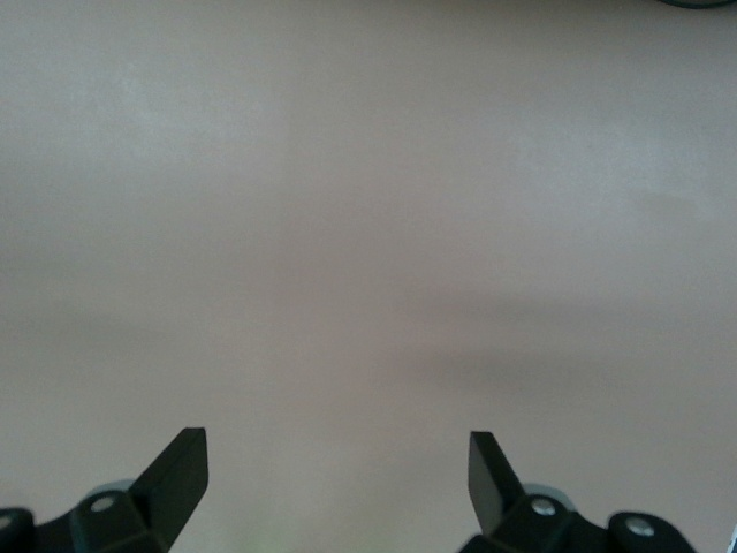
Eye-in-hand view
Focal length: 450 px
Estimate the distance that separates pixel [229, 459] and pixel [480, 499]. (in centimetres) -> about 58.5 centimeters
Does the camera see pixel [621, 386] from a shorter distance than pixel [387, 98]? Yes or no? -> no
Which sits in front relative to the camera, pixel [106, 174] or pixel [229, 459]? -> pixel [106, 174]
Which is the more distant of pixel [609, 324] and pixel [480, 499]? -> pixel [609, 324]
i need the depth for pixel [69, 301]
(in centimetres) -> about 57.4 centimeters
